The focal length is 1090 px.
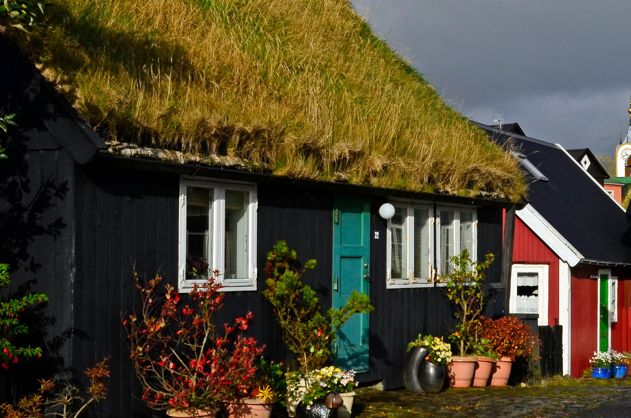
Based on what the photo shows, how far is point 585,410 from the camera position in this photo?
47.6 feet

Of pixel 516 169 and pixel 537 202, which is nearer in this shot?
pixel 516 169

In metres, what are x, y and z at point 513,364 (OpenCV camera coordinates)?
(3.35, 2.64, 18.31)

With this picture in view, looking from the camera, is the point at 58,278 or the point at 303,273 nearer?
the point at 58,278

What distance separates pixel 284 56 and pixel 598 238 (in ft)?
38.4

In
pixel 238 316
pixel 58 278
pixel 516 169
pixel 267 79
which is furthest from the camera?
pixel 516 169

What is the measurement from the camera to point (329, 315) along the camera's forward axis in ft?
46.2

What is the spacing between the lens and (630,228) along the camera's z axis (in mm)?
29103

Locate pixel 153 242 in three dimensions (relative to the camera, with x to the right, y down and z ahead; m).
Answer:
(-1.77, 0.36, 12.28)

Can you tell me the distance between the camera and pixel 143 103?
12019 millimetres

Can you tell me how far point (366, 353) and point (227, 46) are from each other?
4876 mm

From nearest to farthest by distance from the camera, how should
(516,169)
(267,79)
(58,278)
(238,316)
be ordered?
(58,278) → (238,316) → (267,79) → (516,169)

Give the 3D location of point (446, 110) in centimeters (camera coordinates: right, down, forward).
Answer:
(247, -185, 2033)

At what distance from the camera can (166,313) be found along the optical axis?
12.1 meters

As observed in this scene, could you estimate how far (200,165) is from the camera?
12.4 m

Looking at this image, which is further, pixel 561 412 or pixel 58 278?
pixel 561 412

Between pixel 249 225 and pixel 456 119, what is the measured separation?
7763 mm

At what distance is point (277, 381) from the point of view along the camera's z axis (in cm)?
1307

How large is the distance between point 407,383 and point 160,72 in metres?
5.88

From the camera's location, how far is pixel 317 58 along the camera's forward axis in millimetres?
18252

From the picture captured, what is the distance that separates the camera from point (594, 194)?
30152 millimetres

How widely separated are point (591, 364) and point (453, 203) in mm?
7640

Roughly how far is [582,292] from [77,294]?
15.0 meters
